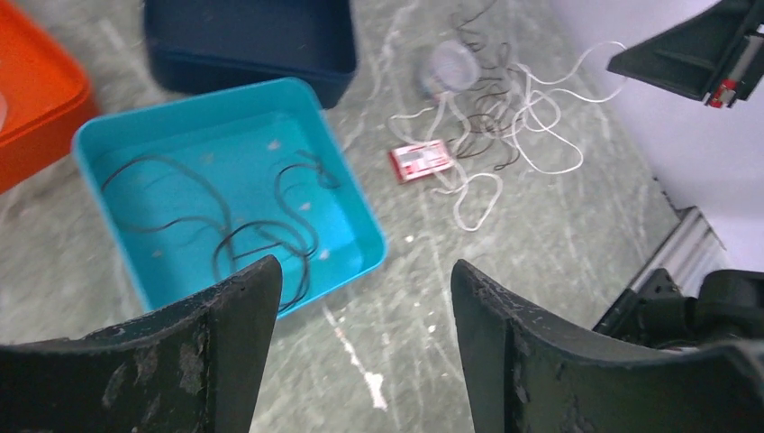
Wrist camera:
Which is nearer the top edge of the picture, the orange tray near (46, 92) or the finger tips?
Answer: The orange tray near (46, 92)
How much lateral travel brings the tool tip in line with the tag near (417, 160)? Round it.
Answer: Right 0.04m
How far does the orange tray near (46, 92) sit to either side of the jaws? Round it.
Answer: Left 0.26m
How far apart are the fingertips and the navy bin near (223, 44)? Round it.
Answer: Roughly 0.34m
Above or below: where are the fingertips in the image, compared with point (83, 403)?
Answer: Above
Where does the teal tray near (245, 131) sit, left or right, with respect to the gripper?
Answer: Left
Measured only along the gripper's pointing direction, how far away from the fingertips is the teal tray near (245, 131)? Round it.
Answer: Roughly 0.21m
